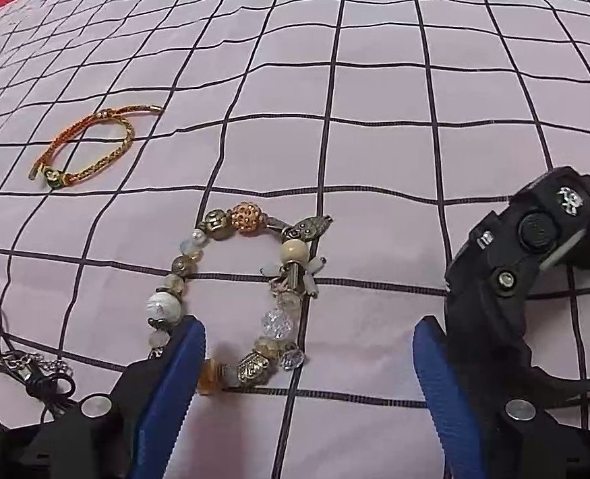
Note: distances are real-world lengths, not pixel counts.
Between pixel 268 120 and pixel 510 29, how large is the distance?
15.5 cm

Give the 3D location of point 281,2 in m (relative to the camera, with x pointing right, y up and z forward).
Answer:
(-0.010, 0.159, 0.245)

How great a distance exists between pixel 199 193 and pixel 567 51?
21.2 cm

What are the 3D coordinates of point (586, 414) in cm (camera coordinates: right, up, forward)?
(8.9, -5.5, 9.6)

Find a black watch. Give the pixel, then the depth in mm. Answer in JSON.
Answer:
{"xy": [564, 290], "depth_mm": 118}

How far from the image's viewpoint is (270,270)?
14.1 centimetres

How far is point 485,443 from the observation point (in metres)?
0.066

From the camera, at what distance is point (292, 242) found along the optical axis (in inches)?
5.51

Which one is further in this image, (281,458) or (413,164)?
(413,164)

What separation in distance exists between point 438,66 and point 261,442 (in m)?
0.182

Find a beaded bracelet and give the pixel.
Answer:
[239, 293]

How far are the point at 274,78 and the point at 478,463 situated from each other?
188 mm

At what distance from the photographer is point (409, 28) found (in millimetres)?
206

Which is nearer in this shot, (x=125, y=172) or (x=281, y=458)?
(x=281, y=458)

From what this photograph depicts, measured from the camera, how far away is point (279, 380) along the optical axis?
0.120m

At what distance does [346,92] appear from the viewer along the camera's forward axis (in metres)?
0.183

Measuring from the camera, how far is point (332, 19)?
0.728 ft

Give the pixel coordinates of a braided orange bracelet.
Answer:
[83, 147]

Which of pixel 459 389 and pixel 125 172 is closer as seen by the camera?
pixel 459 389

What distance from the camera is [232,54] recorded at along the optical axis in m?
0.221
